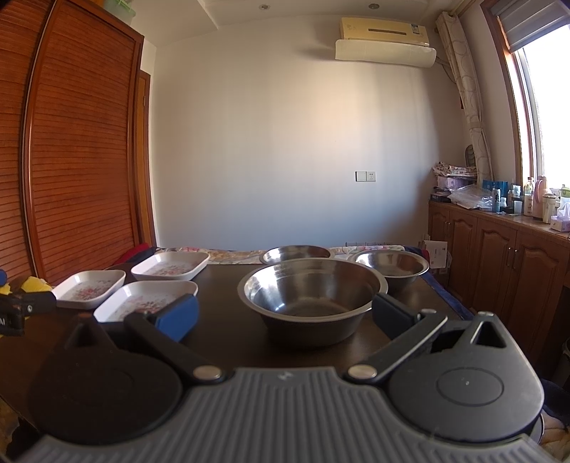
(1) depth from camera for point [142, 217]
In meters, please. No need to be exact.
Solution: 1.3
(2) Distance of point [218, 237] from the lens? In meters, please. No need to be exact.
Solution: 2.3
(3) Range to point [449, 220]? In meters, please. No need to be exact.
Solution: 1.7
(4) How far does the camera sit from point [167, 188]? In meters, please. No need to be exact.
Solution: 2.3
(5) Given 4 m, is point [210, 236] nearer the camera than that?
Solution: yes
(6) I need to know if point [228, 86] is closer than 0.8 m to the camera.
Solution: no
